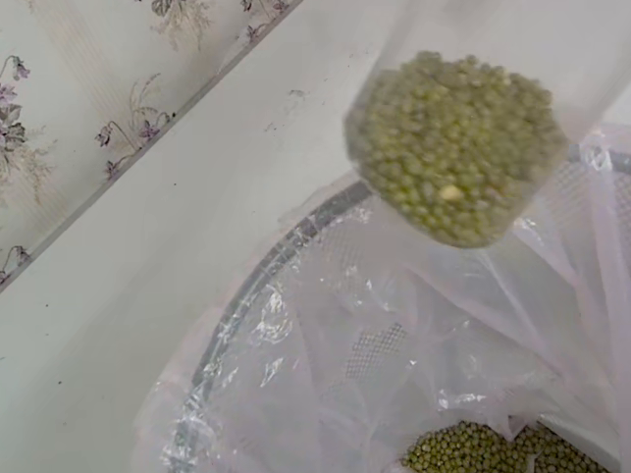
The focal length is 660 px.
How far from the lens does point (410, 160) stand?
19.7 cm

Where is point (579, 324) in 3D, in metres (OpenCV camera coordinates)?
(0.118, 0.034, 0.305)

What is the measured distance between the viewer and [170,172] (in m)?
0.682

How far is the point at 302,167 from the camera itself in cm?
64.7

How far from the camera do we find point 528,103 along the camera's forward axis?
0.181 m

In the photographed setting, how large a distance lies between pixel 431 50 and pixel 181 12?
1.887ft

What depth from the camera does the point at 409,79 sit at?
19.5cm

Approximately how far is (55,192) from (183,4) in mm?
230

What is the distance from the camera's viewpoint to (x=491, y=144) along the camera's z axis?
0.189 meters

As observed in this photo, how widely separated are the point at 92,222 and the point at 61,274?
0.186ft

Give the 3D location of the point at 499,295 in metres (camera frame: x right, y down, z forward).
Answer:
(0.083, 0.022, 0.305)

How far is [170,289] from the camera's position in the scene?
606 millimetres

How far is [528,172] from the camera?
0.634 feet

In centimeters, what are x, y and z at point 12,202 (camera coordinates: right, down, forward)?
(-29.4, -3.6, 64.9)

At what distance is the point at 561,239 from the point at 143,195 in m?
0.486

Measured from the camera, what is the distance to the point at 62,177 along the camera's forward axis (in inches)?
26.69
